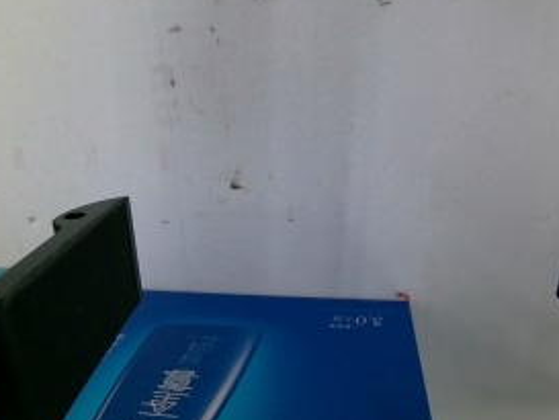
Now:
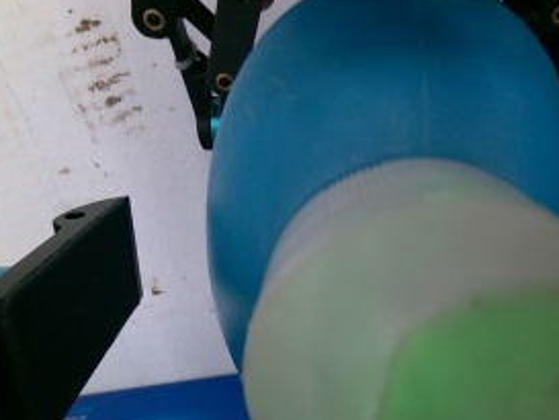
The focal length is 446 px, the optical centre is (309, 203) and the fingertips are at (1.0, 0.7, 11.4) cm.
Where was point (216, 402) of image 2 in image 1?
[285, 318]
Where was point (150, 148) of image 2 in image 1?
[275, 21]
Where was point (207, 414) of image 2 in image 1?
[273, 326]
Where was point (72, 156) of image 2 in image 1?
[188, 14]
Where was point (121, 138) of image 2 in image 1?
[247, 3]
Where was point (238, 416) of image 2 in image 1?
[311, 336]
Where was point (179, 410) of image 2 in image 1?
[238, 317]
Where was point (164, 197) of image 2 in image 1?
[275, 79]
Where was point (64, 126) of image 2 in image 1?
out of view
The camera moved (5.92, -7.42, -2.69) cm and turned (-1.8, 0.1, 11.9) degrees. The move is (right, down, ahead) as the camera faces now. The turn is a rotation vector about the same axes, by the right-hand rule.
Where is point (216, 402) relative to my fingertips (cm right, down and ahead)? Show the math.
In image 1: (285, 318)
Lens distortion: small
Without the rotation = (285, 318) rotated by (1.8, -0.1, -11.9) degrees = (307, 306)
Parallax in y = 306 - 402 = -96 px
Pixels from centre = 306 - 203 = 103 px
Depth = (focal length * move down - pixels from centre * move ahead) / parallax = (446 * (-7.42) - 103 * (-2.69)) / (-96) = (-3309.32 - (-277.07)) / (-96) = -3032.25 / (-96) = 31.6 cm
Right of the camera = (x - centre x) * depth / focal length = (216 - 309) * 31.6 / 446 = -6.6 cm
Down from the camera = (y - centre y) * depth / focal length = (402 - 203) * 31.6 / 446 = 14.1 cm
Offset = (right, down, depth) - fingertips = (-6.6, 14.1, 31.6) - (1.0, 0.7, 11.4) = (-7.6, 13.4, 20.2) cm
Would the fingertips close on that exact spot? no
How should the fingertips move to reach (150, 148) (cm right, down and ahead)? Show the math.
In image 1: (275, 21)
Lens distortion: small
Without the rotation = (275, 21) rotated by (1.8, -0.1, -11.9) degrees = (235, 16)
Parallax in y = 16 - 148 = -132 px
Pixels from centre = 16 - 203 = -187 px
Depth = (focal length * move down - pixels from centre * move ahead) / parallax = (446 * (-7.42) - (-187) * (-2.69)) / (-132) = (-3309.32 - 503.03) / (-132) = -3812.35 / (-132) = 28.9 cm
Right of the camera = (x - centre x) * depth / focal length = (150 - 309) * 28.9 / 446 = -10.3 cm
Down from the camera = (y - centre y) * depth / focal length = (148 - 203) * 28.9 / 446 = -3.6 cm
Offset = (right, down, depth) - fingertips = (-10.3, -3.6, 28.9) - (1.0, 0.7, 11.4) = (-11.3, -4.3, 17.5) cm
Would the fingertips close on that exact spot? no
